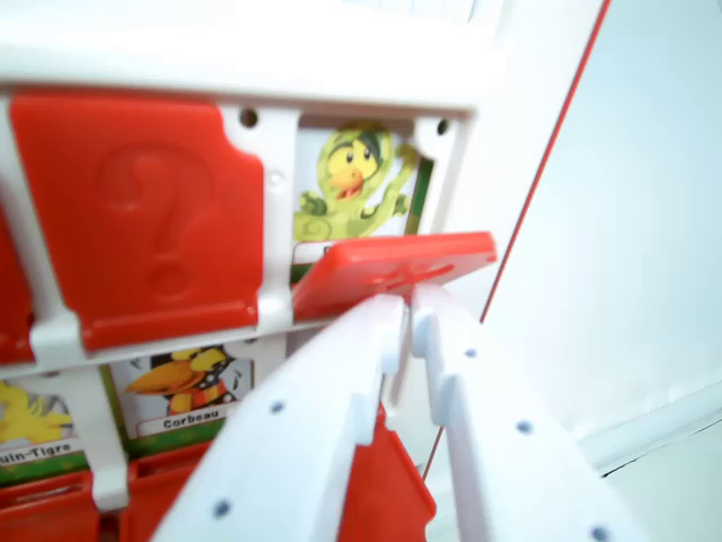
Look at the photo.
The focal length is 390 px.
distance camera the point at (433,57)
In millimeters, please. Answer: Approximately 55 millimeters.
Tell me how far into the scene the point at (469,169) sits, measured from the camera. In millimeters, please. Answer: Depth: 67 millimeters.
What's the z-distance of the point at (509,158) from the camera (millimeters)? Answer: It's 68 millimeters away.
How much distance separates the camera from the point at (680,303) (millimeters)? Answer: Looks like 187 millimeters.
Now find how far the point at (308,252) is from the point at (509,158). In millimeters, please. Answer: Somewhere around 40 millimeters.
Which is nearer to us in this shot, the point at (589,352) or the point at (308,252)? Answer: Closer: the point at (308,252)
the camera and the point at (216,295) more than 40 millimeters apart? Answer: Yes
